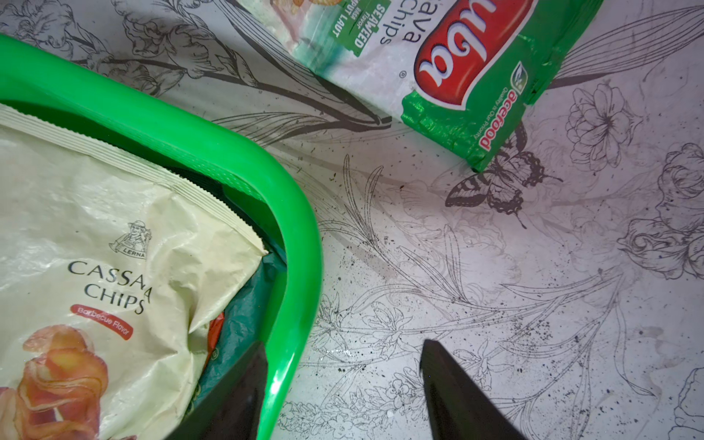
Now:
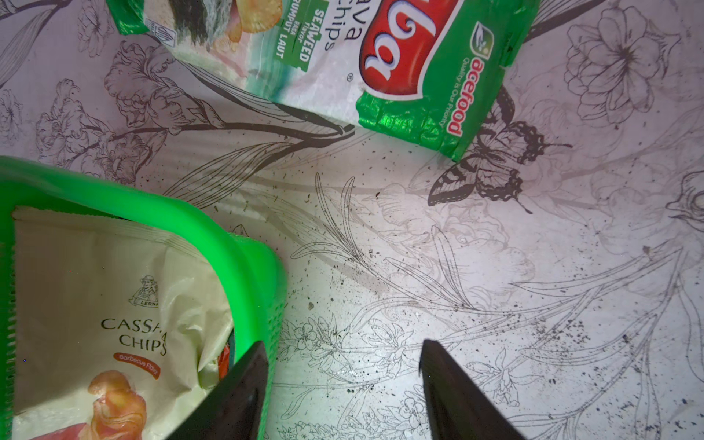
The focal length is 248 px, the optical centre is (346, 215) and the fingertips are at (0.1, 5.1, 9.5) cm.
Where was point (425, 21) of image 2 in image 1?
[478, 47]
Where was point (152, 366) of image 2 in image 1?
[121, 325]
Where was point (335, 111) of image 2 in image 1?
[381, 101]
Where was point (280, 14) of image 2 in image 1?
out of view
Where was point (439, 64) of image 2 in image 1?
[484, 86]
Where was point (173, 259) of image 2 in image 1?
[177, 207]
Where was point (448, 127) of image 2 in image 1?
[480, 140]
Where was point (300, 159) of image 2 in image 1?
[332, 137]
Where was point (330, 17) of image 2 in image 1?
[389, 16]
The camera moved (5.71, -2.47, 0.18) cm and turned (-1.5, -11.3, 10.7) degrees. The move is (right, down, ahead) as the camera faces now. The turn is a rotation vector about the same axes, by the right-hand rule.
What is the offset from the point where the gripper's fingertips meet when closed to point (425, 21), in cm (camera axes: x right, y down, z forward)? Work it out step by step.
In image 1: (478, 47)
Lens distortion: small
With the camera's turn undone = (478, 47) rotated by (1.5, 11.3, -10.7) degrees = (511, -15)
Disparity in x = 511 - 425 = 86 px
Pixels from centre = 511 - 346 = 165 px
Depth = (focal length × move right - pixels from centre × move ahead) / disparity = (248 × 5.71 - 165 × 0.18) / 86 = (1416.08 - 29.7) / 86 = 1386.38 / 86 = 16.1 cm
Right of the camera ≈ 5.2 cm
Down from the camera ≈ -11.8 cm
Offset = (right, down, depth) - fingertips = (5.2, -11.8, 16.1) - (0.1, 5.1, 9.5) = (5.1, -16.9, 6.6) cm
Would closing now pinch that exact spot? no
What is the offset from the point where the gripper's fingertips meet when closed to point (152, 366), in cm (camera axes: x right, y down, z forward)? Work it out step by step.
In image 1: (121, 325)
Lens distortion: small
With the camera's turn undone = (121, 325) rotated by (1.5, 11.3, -10.7) degrees = (218, 334)
Disparity in x = 218 - 152 = 66 px
Pixels from centre = 218 - 346 = -128 px
Depth = (focal length × move right - pixels from centre × move ahead) / disparity = (248 × 5.71 - (-128) × 0.18) / 66 = (1416.08 - (-23.04)) / 66 = 1439.12 / 66 = 21.8 cm
Right of the camera ≈ -17.1 cm
Down from the camera ≈ 12.4 cm
Offset = (right, down, depth) - fingertips = (-17.1, 12.4, 21.8) - (0.1, 5.1, 9.5) = (-17.2, 7.3, 12.3) cm
Would closing now pinch that exact spot? no
